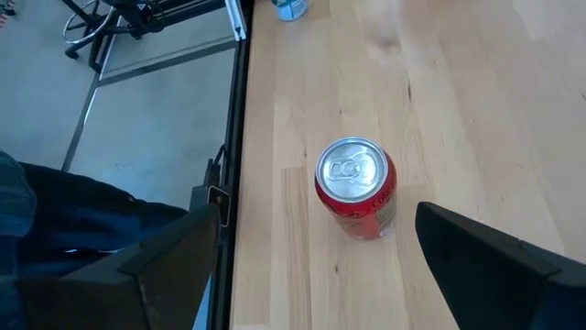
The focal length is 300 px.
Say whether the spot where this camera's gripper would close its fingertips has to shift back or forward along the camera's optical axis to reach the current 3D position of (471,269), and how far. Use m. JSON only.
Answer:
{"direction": "back", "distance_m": 0.029}

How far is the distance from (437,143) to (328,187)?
0.179m

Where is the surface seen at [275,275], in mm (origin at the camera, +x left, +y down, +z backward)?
(20, 126, -337)

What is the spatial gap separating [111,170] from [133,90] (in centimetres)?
57.0

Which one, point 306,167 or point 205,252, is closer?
point 205,252

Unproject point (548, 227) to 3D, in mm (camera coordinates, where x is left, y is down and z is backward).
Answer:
(-235, 58, -272)

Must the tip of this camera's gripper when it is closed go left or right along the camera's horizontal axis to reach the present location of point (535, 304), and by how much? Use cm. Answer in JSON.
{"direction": "right", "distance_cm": 4.1}

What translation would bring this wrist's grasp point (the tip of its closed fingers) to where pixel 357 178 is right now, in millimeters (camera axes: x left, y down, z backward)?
(-38, -8, -113)

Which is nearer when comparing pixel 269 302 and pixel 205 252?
pixel 205 252

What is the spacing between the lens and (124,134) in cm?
175.4

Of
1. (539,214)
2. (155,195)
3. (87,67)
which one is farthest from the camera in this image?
(87,67)

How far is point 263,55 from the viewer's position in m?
0.494

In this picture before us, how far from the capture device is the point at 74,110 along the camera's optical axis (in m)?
2.042

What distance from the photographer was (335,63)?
0.434m

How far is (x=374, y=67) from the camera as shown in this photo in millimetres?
408

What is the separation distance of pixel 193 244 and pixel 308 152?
1.032ft

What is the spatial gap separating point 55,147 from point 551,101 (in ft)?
8.023

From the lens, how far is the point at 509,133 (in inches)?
12.43

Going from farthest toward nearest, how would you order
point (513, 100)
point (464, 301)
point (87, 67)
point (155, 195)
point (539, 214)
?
point (87, 67)
point (155, 195)
point (513, 100)
point (539, 214)
point (464, 301)

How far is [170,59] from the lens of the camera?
6.291ft

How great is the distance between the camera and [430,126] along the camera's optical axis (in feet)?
1.141

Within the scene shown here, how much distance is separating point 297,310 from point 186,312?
26.8 cm

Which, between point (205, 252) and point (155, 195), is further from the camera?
point (155, 195)

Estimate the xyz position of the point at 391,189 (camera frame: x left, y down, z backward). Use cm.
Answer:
(-7.5, 1.9, -22.6)

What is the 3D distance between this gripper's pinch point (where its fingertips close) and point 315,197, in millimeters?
252

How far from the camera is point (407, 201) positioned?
322mm

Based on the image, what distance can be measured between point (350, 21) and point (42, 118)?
2527 millimetres
